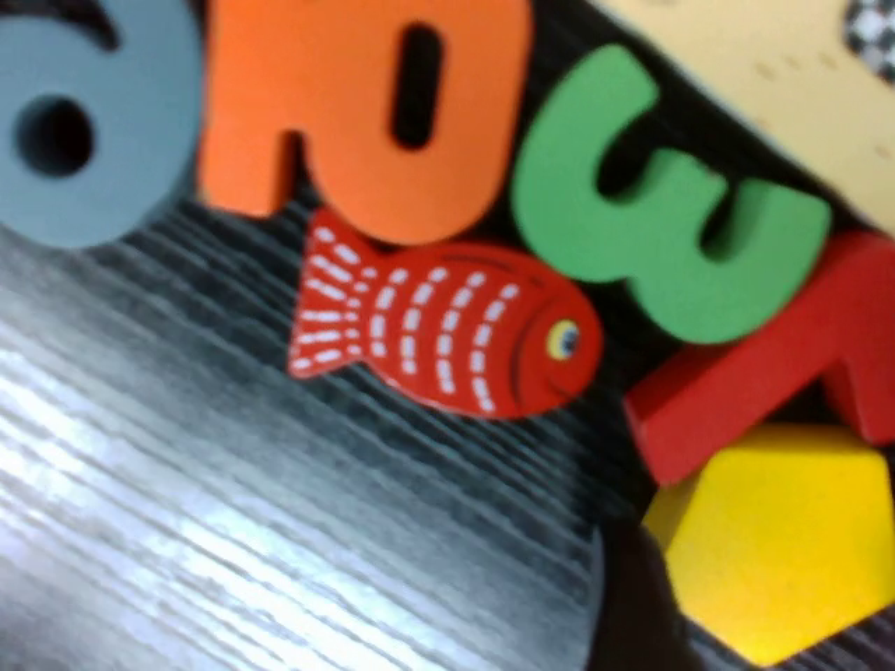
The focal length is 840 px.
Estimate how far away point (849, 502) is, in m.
0.120
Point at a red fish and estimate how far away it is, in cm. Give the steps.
Location: (480, 332)
Opposite edges: (301, 291), (600, 357)
Apparent span = √((600 - 301)² + (357 - 291)²) = 306 px
Actual span ≈ 4.1 cm
Depth = focal length · actual span / apparent span = 840 · 4.1 / 306 = 11.3 cm
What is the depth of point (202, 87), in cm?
10.3
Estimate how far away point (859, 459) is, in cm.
11.8
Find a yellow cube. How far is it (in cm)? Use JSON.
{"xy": [778, 537], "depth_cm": 12.1}
